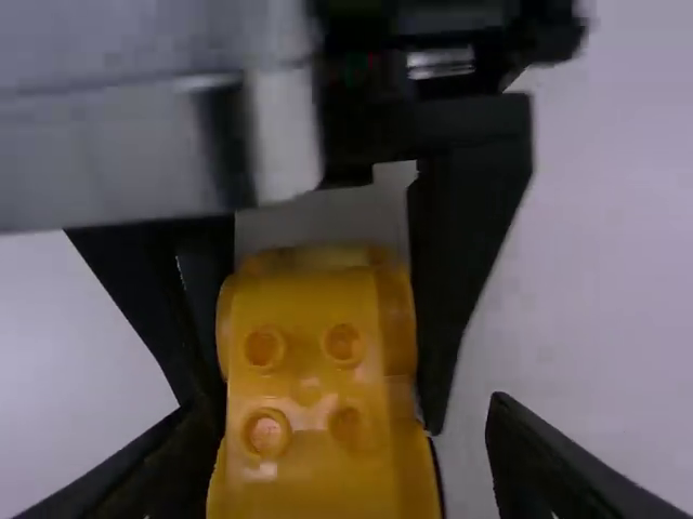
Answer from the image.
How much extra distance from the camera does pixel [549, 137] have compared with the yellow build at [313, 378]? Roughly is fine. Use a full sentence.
Seen from the camera, pixel [549, 137] lies further off than the yellow build at [313, 378] by about 8 cm.
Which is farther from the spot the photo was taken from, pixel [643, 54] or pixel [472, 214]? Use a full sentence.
Of the two, pixel [643, 54] and pixel [472, 214], the farther is pixel [643, 54].
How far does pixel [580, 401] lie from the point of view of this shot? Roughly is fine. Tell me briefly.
The distance from the camera to pixel [580, 401] is 13 cm.
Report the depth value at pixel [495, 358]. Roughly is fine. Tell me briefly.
In camera coordinates, pixel [495, 358] has a depth of 14 cm.
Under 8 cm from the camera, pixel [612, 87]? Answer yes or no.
No
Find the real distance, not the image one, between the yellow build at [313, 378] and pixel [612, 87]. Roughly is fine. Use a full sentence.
Measured in 3D, the distance from the yellow build at [313, 378] to pixel [612, 87] is 18 cm.
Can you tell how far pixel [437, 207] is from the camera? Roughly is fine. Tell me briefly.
The camera depth at pixel [437, 207] is 9 cm.
